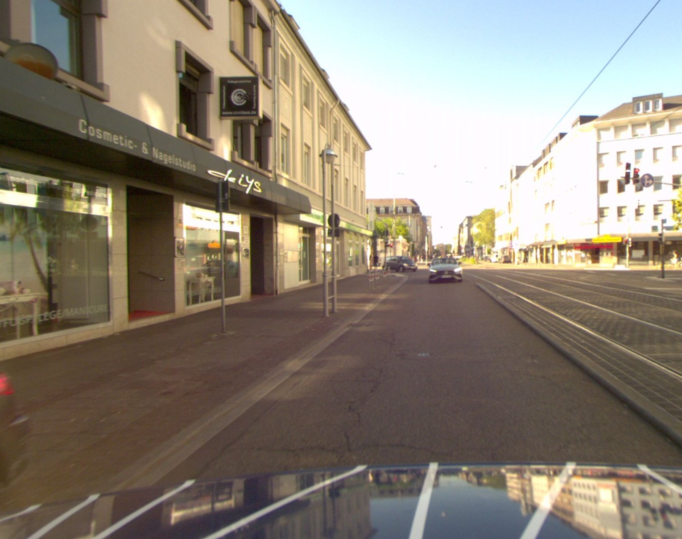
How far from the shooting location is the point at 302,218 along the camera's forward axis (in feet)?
57.6

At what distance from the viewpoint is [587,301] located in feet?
38.6

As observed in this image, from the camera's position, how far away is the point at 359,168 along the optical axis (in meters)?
33.0

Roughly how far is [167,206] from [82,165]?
2499 millimetres

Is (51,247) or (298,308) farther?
(298,308)

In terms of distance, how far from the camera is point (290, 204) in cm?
1413

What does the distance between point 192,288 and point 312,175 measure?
415 inches

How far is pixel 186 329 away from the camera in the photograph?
33.3 ft

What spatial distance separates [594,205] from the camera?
40890 mm

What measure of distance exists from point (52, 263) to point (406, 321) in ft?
24.2

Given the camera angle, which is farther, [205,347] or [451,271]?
[451,271]

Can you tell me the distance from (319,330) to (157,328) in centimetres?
357

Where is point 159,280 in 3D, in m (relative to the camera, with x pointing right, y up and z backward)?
(-4.12, -0.26, -10.95)

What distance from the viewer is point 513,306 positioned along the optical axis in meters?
11.6

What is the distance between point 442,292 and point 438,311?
619 centimetres

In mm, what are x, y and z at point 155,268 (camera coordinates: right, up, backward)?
(-4215, 32, -10957)

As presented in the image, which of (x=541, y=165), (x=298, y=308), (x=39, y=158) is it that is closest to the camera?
(x=39, y=158)

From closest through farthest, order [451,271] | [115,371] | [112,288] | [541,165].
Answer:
1. [115,371]
2. [112,288]
3. [451,271]
4. [541,165]

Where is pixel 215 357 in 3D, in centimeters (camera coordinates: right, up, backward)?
(-200, -148, -759)

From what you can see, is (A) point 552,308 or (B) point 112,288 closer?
(B) point 112,288

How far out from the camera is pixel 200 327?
10463 millimetres

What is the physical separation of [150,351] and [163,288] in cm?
306

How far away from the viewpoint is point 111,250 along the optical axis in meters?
9.16
